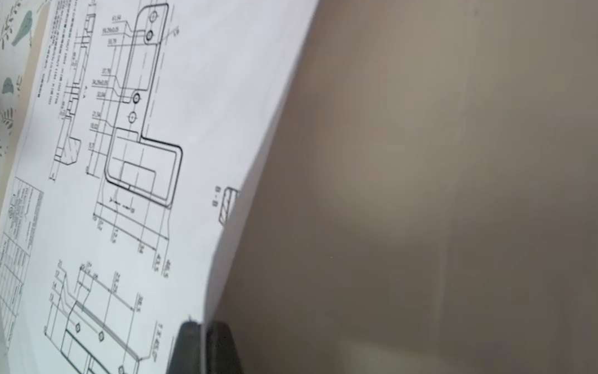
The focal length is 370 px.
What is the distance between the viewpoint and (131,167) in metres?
0.132

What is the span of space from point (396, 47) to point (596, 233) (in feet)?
0.153

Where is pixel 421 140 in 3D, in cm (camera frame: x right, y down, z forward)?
(2.5, -1.0, 8.8)

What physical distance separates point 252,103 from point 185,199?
3.7 centimetres

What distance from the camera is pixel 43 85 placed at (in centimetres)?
18.1

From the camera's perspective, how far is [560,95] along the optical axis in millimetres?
78

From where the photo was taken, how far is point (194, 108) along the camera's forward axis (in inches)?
4.68

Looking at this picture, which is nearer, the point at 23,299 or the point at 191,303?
the point at 191,303

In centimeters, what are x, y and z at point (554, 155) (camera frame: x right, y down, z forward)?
(4.3, -0.6, 7.9)

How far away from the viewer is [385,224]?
90 mm

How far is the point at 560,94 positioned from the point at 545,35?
1.1 cm

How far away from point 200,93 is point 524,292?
92 mm

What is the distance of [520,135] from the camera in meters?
0.081

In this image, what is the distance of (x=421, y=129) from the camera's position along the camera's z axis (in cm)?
8.8

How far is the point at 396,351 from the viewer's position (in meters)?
0.088

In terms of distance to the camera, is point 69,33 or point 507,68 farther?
point 69,33

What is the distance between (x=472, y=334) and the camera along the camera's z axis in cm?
8.3

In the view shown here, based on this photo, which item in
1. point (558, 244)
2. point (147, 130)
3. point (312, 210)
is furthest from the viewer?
point (147, 130)

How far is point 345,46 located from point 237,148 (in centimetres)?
3.9

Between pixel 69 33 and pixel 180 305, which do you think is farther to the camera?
pixel 69 33

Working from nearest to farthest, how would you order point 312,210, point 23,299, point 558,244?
1. point 558,244
2. point 312,210
3. point 23,299

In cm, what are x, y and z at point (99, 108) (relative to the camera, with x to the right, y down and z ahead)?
(-8.8, -3.2, 14.7)
